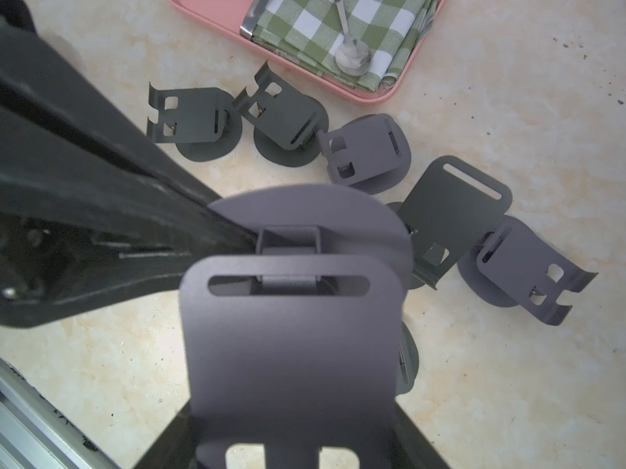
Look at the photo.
1. How far off is the surface at 532,238 from whoever took this picture? Use inches. Just the number.
10.5
2. Quick check: how far is the surface at 503,54 from the surface at 391,404? Use inches. Just the number.
15.0
3. So how far away from us is the surface at 559,319 in this picture? Use inches. Just the number.
9.5
4. what depth is the surface at 270,380 at
Use inches. Just the number.
2.7
5. How far apart are the surface at 595,242 and the surface at 270,380 in real space, point to point? Use inches. Just the number.
14.2
6. Could you check which is nearer to the camera, the surface at 595,242 or the surface at 391,404?
surface at 391,404
7. Between the surface at 389,451 and the surface at 503,54, what's closest to the camera?
surface at 389,451
